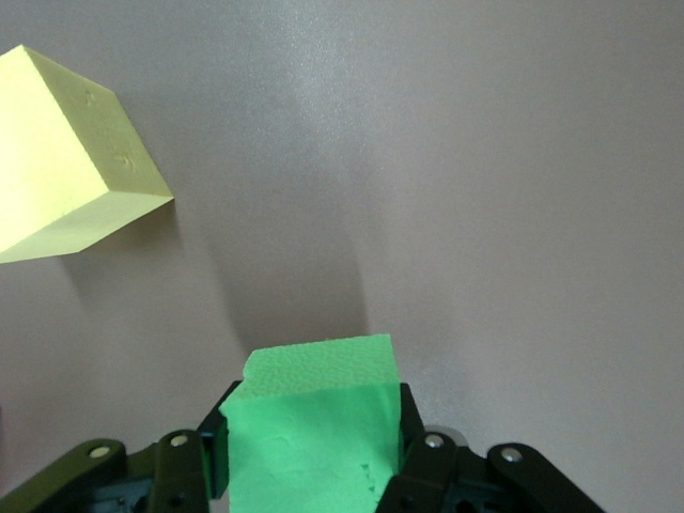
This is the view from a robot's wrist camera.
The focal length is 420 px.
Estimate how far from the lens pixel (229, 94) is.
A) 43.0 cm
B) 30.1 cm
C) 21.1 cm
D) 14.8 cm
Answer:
C) 21.1 cm
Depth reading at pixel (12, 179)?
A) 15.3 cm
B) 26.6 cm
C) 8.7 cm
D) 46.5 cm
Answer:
A) 15.3 cm
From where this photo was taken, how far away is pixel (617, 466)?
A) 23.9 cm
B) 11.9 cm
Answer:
A) 23.9 cm
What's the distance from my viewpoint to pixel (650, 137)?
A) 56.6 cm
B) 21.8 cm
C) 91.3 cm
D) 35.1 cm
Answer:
B) 21.8 cm
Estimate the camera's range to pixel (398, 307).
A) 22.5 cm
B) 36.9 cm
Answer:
A) 22.5 cm
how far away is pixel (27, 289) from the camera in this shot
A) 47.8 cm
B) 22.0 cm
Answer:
B) 22.0 cm
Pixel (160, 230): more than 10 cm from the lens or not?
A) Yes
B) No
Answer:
A) Yes
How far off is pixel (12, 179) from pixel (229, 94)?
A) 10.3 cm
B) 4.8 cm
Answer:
A) 10.3 cm
